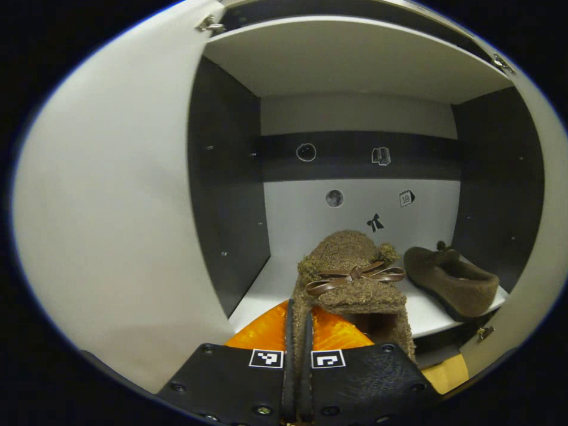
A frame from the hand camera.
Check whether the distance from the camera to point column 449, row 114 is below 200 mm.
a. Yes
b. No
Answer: b
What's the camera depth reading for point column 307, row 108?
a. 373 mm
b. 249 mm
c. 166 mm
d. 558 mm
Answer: a
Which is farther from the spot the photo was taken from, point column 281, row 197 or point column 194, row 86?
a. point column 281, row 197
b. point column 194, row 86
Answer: a
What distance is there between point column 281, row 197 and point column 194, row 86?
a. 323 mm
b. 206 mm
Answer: a
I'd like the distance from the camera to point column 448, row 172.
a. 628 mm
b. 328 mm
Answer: b
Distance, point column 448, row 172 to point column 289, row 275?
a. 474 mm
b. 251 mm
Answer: a
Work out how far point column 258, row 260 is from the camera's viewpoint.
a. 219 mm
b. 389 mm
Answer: b
